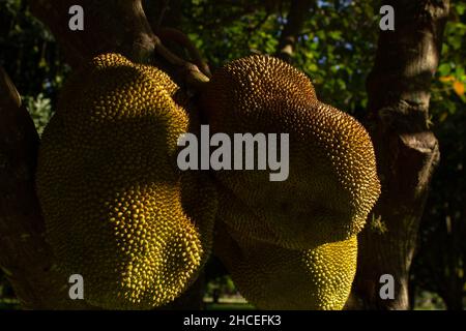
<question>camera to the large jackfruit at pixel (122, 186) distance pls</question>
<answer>Roughly 157.8 cm</answer>
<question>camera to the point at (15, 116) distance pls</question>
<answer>Roughly 163.2 cm</answer>
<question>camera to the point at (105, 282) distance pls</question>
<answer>Roughly 156.5 cm</answer>
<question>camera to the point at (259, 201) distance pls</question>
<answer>Roughly 168.2 cm</answer>
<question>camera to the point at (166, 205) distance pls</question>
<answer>Roughly 162.5 cm</answer>
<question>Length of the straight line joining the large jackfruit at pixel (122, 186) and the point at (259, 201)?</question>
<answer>Roughly 25.8 cm</answer>
